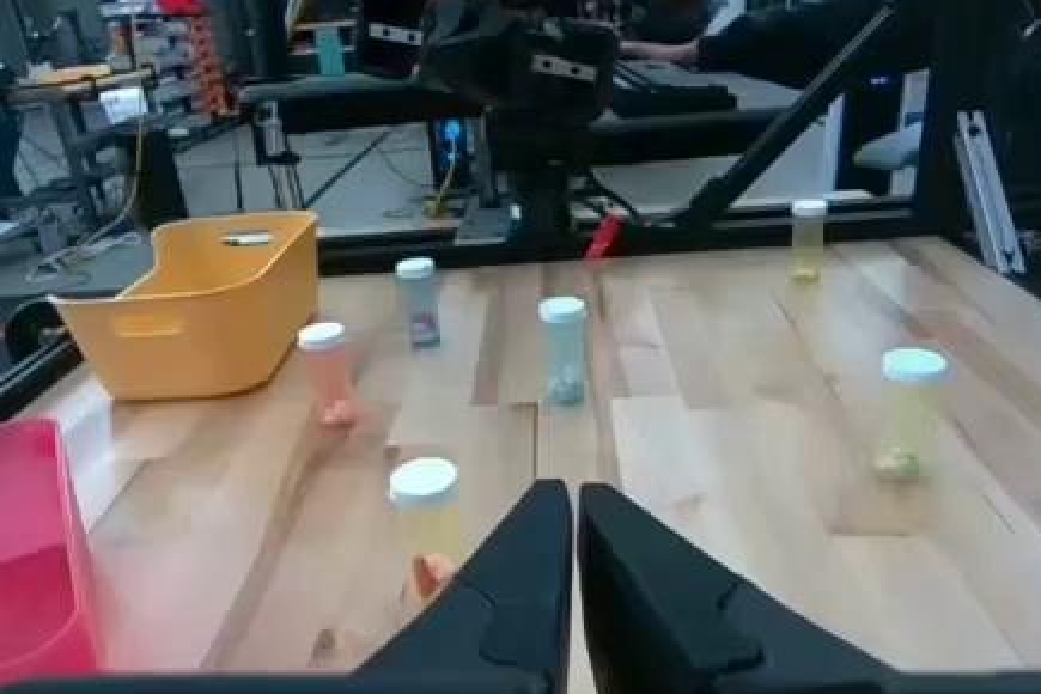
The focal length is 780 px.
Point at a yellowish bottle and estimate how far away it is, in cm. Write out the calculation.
Pixel: (915, 367)
Endpoints: (905, 478), (916, 347)
Apparent size = sqrt((916 - 905)**2 + (478 - 347)**2) = 131 px
Actual size ~ 6.1 cm
Distance from the camera = focal length * actual size / apparent size = 780 * 6.1 / 131 = 36.3 cm
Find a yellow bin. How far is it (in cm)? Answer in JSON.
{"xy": [192, 336], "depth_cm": 47.1}
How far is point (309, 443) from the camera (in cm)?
40.6
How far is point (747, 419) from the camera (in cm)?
39.7
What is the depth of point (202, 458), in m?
0.403
